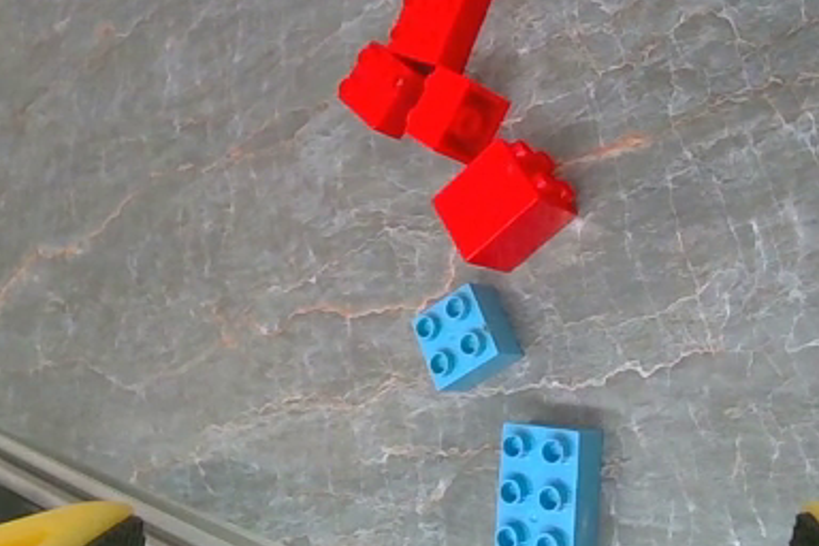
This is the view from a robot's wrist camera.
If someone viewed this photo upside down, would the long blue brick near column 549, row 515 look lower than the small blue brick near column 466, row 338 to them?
No.
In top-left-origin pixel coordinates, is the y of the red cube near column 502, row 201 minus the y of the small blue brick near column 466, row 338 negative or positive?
Negative.
